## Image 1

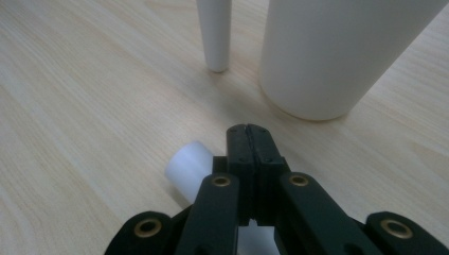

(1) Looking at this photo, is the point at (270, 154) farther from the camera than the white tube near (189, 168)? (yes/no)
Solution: No.
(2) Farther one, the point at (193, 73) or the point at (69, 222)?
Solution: The point at (193, 73).
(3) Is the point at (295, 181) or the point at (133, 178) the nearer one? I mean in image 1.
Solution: The point at (295, 181).
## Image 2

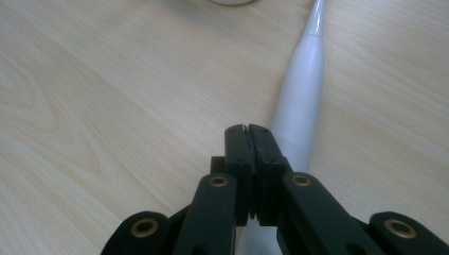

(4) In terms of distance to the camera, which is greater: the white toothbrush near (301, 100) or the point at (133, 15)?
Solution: The point at (133, 15).
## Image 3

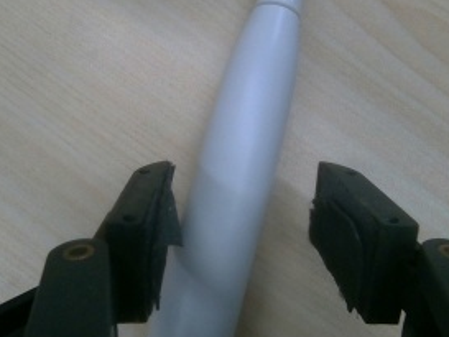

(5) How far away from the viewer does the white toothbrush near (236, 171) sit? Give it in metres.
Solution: Roughly 0.113 m.
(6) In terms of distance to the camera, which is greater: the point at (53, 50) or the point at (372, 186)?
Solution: The point at (53, 50).
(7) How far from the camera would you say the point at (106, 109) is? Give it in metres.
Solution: Roughly 0.130 m.
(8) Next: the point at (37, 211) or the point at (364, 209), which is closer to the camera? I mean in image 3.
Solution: The point at (364, 209).
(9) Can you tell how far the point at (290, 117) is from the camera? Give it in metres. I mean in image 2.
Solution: Roughly 0.140 m.
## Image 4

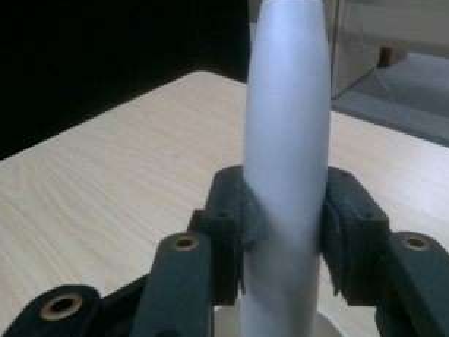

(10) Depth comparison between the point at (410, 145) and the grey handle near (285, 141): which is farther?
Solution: The point at (410, 145).
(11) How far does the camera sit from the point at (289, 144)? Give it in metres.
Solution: Roughly 0.082 m.
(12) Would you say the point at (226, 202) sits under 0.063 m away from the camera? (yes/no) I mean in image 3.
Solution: No.
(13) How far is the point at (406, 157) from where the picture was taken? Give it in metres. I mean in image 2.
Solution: Roughly 0.140 m.
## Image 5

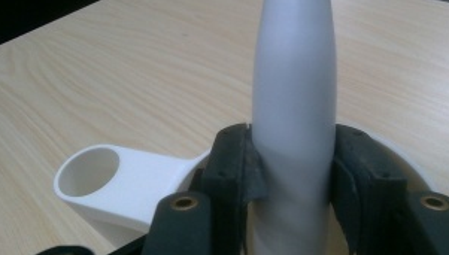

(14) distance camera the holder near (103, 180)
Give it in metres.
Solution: Roughly 0.112 m.
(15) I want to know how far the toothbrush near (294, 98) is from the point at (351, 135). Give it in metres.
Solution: Roughly 0.023 m.
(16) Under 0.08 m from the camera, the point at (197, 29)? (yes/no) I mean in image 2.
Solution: No.
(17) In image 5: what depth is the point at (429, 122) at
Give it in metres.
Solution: Roughly 0.218 m.
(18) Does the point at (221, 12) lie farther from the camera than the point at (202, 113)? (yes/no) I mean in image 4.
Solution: Yes.
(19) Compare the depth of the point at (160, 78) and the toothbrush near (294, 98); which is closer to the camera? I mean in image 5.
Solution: The toothbrush near (294, 98).
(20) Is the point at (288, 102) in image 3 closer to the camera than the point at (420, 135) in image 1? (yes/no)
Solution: Yes.
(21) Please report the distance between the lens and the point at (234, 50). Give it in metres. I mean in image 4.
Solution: Roughly 0.770 m.
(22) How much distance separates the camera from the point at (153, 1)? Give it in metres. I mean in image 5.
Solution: Roughly 0.440 m.
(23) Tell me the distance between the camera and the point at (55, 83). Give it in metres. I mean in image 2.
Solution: Roughly 0.173 m.
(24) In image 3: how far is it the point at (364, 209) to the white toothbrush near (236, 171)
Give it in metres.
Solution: Roughly 0.046 m.
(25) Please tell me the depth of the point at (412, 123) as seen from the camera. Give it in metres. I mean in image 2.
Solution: Roughly 0.149 m.
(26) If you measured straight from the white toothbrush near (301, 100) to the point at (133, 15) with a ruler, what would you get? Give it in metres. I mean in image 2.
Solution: Roughly 0.162 m.
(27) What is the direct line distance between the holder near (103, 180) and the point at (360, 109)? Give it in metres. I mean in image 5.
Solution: Roughly 0.195 m.
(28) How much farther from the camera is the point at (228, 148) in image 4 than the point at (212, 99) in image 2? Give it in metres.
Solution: 0.237 m.
